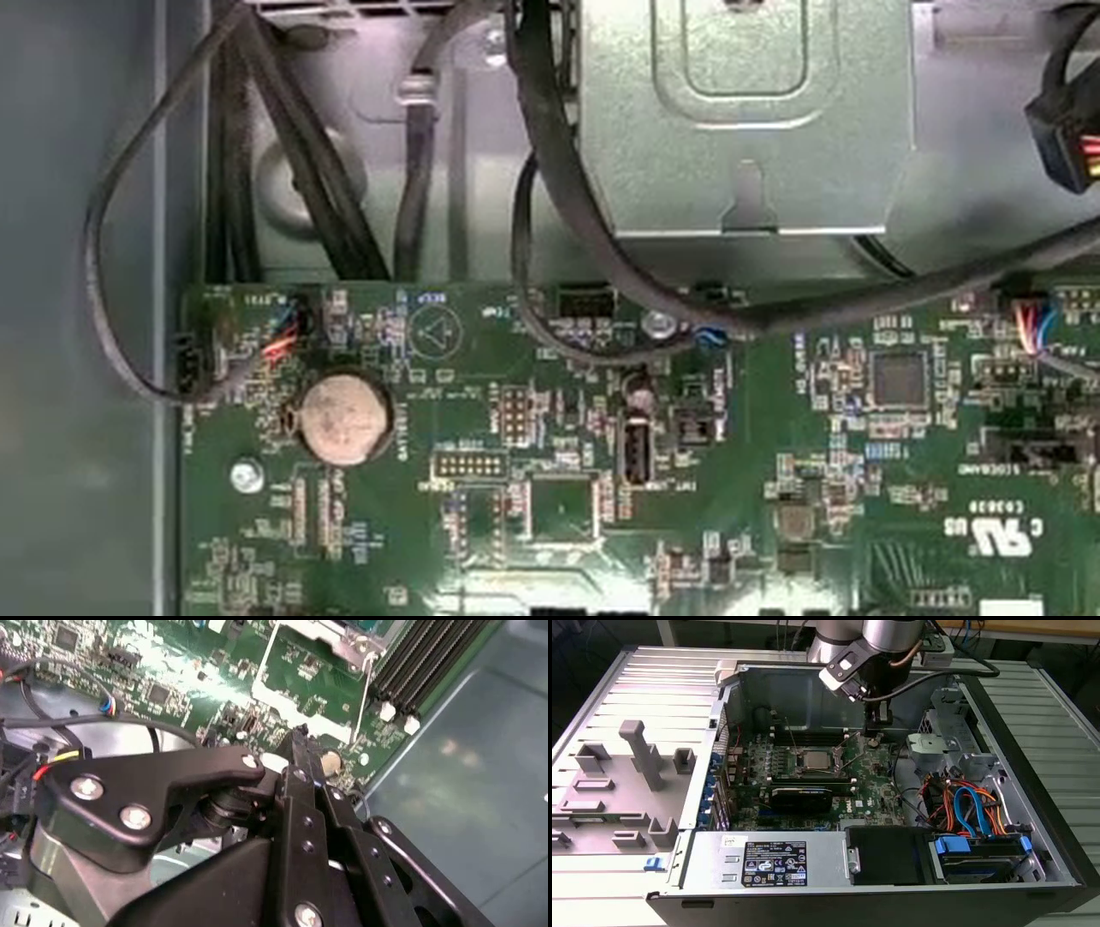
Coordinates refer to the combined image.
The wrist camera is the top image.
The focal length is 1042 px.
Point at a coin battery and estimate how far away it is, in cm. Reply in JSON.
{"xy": [342, 413], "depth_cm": 23.2}
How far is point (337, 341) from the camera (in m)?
0.239
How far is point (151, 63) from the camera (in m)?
0.234
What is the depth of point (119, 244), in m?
0.218
